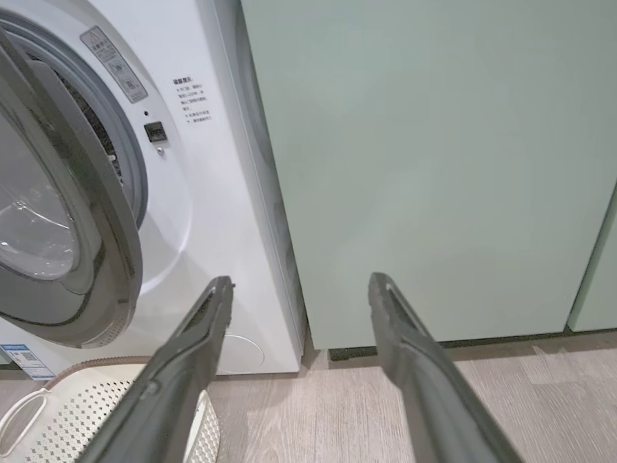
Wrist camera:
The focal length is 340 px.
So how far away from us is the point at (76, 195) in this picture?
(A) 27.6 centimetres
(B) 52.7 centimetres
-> (A)
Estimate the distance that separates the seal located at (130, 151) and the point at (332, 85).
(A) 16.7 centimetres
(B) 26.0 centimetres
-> (B)
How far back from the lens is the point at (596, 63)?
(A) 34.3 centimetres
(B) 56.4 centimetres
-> (A)
